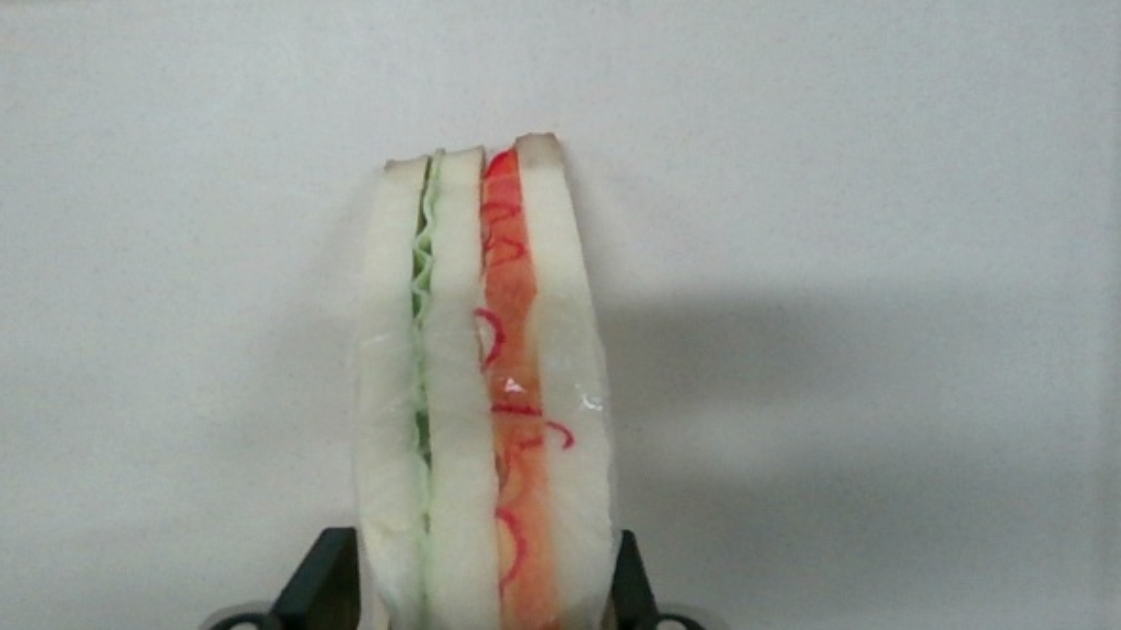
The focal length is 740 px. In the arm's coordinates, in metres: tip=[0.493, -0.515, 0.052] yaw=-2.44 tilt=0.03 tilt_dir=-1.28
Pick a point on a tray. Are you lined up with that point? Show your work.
Tray: pixel (840, 101)
Going straight down, the gripper lands at: (481, 562)
Error right in the image ~ 0.095 m
Error up in the image ~ 0.106 m
Image right, in the arm's axes = (cos(yaw), sin(yaw)) = (cos(-2.44), sin(-2.44)) = (-0.764, -0.645)
Image up, in the arm's axes = (-sin(yaw), cos(yaw)) = (0.645, -0.764)
Move = error right * image right + error up * image up = 0.095 * (-0.764, -0.645) + 0.106 * (0.645, -0.764) = (-0.004, -0.142) m
Goal = tip + move = (0.493, -0.515) + (-0.004, -0.142) = (0.489, -0.657) m
Distance to move = sqrt((-0.004)**2 + (-0.142)**2) = 0.142 m
Lined up (within 0.02 m)? 0.142 >= 0.02, so no
